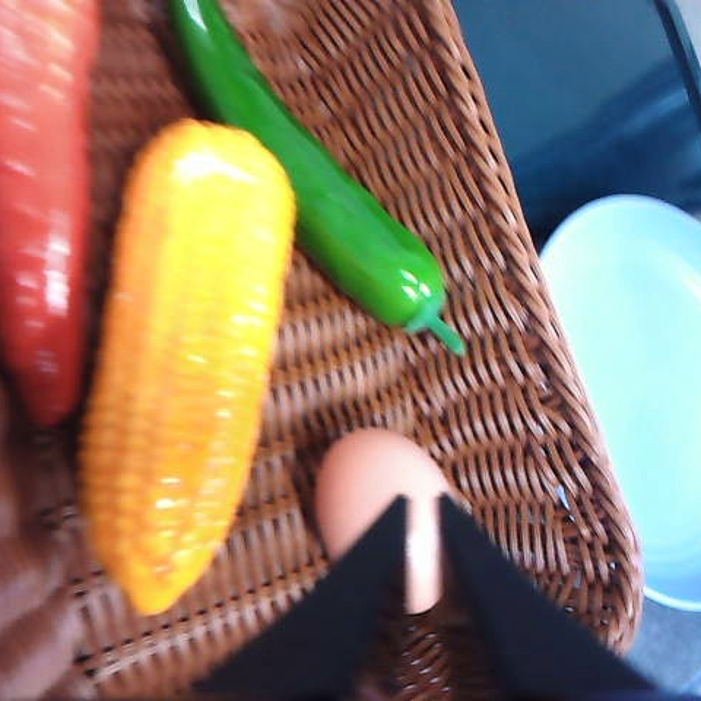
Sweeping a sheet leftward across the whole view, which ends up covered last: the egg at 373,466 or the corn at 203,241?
The corn
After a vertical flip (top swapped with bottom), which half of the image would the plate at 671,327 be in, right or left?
Right
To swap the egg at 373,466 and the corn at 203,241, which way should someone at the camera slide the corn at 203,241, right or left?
Right
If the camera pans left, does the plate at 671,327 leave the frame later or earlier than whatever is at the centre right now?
Earlier
